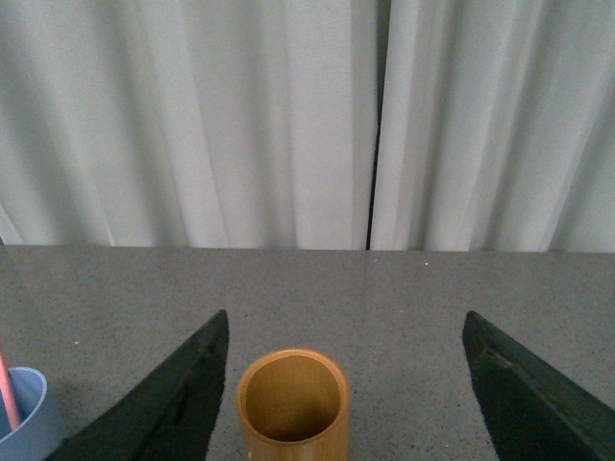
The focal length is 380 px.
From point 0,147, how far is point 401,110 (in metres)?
0.636

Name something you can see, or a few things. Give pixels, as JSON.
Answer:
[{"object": "holder", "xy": [291, 404]}, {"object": "cup", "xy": [26, 412]}]

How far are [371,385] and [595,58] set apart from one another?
0.514 meters

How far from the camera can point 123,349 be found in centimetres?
48.1

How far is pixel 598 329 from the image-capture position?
1.619ft

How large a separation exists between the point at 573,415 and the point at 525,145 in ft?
2.084

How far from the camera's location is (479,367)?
0.309 ft

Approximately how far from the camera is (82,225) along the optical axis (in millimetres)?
736

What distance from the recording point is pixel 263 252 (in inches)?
26.33

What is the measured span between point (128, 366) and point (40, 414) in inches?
6.79

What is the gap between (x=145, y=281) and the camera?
1.972ft

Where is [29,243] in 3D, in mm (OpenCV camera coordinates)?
(-526, 15, 716)

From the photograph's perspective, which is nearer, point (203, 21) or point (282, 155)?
point (203, 21)

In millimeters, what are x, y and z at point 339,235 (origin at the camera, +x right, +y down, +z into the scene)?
(55, 1, 660)

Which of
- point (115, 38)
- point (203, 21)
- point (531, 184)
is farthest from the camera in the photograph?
point (531, 184)

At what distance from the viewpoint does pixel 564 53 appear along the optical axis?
51.8 cm

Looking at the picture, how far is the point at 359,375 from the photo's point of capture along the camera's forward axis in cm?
44.0

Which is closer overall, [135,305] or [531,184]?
[135,305]
